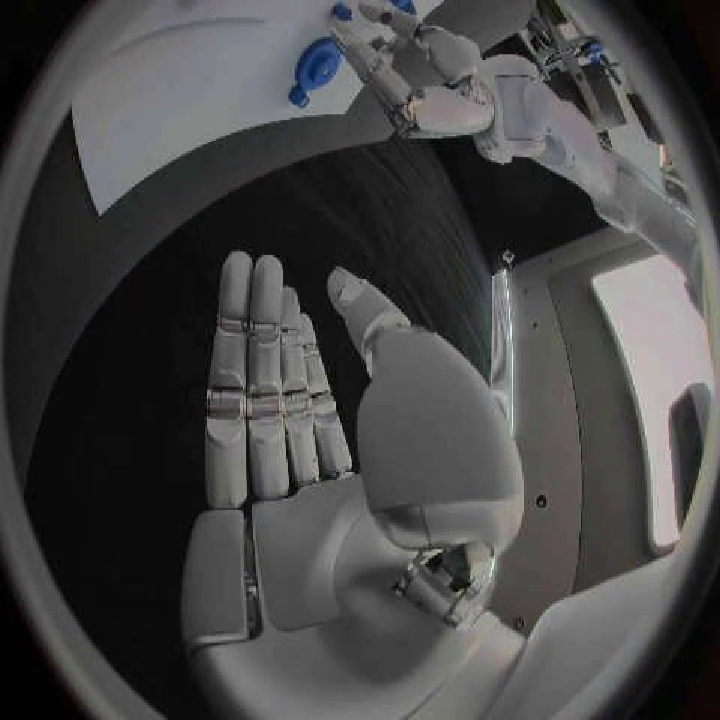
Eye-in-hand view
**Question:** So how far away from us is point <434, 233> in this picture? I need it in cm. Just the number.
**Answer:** 131.0

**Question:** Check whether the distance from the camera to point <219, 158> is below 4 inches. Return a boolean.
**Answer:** False

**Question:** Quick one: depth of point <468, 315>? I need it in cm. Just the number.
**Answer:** 159.5

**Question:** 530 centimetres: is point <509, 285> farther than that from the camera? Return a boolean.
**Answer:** False

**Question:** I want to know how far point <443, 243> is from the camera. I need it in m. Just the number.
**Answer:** 1.398

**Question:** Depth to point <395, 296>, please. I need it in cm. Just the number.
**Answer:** 91.1

